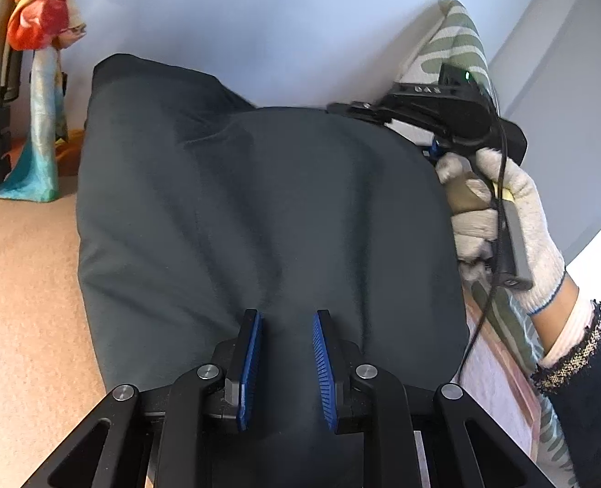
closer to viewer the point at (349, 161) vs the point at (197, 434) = The point at (197, 434).
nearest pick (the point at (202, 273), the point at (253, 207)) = The point at (202, 273).
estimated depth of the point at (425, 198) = 16.5 cm.
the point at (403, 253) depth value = 15.3 cm.
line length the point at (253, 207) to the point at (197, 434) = 10.9 cm.
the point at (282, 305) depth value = 12.3 cm.
